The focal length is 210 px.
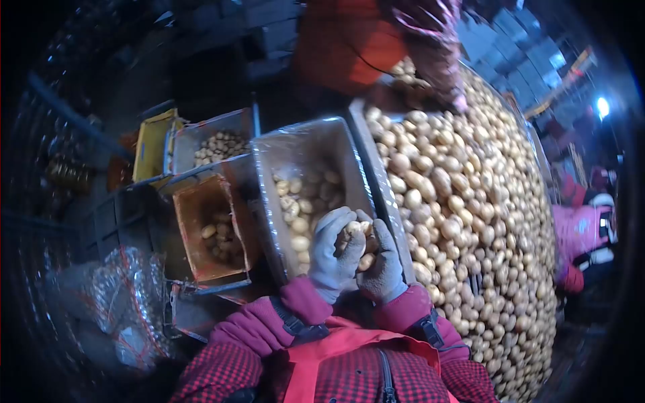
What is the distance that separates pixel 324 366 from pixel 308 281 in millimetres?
150

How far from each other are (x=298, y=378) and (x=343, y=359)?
0.06 meters

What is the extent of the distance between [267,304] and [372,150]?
38.8cm

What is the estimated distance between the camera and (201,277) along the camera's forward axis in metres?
0.50

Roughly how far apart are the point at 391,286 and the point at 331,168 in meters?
0.47

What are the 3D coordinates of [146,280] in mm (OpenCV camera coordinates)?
(-852, 383, 717)

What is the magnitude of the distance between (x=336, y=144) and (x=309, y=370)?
546mm

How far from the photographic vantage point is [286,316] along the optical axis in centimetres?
29.9

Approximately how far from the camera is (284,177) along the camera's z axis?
0.68 meters

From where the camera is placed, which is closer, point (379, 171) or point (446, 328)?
point (446, 328)

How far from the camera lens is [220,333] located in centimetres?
26.3

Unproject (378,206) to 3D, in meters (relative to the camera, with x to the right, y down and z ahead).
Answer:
(0.137, 0.006, 0.452)

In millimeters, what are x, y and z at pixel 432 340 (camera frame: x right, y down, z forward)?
(176, 208, 229)

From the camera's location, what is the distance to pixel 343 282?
309 millimetres

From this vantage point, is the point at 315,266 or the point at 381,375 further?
the point at 315,266

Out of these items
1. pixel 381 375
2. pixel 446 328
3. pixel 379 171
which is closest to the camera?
pixel 381 375

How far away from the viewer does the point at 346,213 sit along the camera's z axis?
0.33 meters

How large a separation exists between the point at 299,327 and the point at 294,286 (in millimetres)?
74

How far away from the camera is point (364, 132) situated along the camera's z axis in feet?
1.53

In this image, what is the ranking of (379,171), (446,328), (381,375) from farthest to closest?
1. (379,171)
2. (446,328)
3. (381,375)

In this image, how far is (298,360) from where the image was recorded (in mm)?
187

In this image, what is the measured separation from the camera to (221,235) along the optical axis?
33.31 inches
